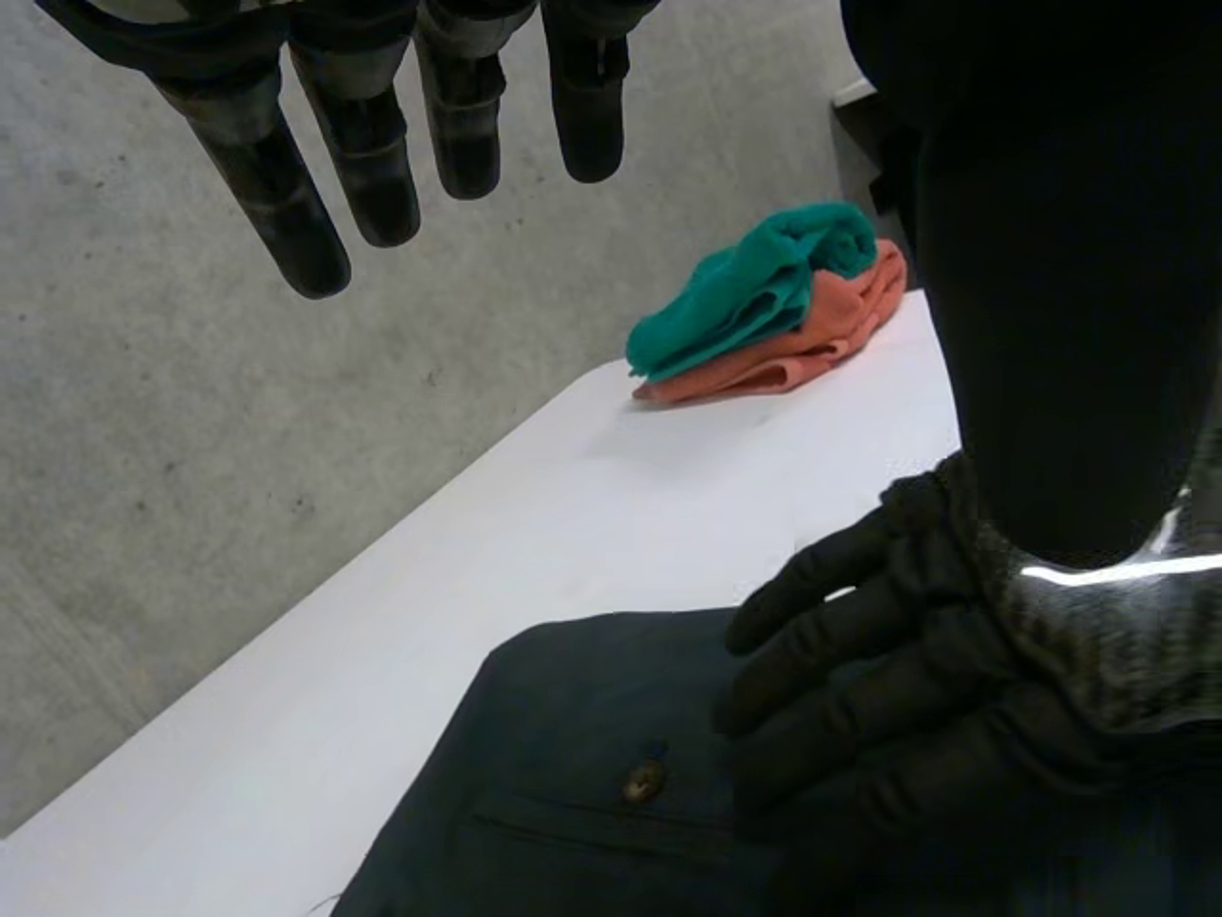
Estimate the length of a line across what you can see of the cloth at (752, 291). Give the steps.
Physical size ≈ 23.6 cm
Endpoints: (633, 368), (866, 218)
Size in pixels = √((866 - 633)² + (368 - 218)²) = 277 px
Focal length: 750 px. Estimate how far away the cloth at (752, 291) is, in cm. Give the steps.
Depth = focal length × physical size / size in pixels = 750 × 23.6 / 277 = 63.9 cm
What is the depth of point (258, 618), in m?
0.685
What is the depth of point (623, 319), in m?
1.080
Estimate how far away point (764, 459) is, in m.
0.541
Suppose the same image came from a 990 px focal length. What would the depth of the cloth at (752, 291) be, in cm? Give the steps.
Depth = focal length × physical size / size in pixels = 990 × 23.6 / 277 = 84.3 cm
